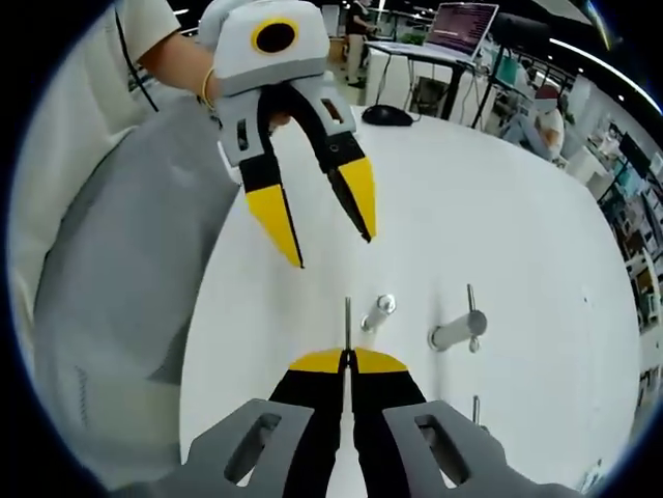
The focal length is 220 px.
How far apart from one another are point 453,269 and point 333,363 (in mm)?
189

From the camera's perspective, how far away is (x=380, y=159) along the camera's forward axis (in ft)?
1.06

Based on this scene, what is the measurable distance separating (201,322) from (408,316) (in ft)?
0.67

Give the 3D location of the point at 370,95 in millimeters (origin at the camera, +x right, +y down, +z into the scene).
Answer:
(263, -1505, 1711)

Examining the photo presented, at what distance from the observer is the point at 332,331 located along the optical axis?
0.19 m

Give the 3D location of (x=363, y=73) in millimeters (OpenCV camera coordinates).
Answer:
(318, -2836, 2604)

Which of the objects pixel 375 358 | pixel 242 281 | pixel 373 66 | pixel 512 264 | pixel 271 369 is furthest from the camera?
pixel 373 66

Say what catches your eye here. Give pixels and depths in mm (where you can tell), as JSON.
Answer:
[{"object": "cotter pin", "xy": [347, 323]}, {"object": "bare metal pin", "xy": [378, 314], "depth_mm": 142}]

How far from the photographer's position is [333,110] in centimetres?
12.5

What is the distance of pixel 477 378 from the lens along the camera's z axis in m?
0.16

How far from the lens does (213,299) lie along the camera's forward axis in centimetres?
19.2

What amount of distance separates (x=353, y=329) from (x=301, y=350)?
50 millimetres

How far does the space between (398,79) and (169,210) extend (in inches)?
80.81

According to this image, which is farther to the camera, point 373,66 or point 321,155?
point 373,66

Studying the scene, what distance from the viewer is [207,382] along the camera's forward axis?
14.8cm

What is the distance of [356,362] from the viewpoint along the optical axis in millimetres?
98

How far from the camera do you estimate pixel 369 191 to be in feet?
0.41

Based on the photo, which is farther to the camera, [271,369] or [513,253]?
[513,253]
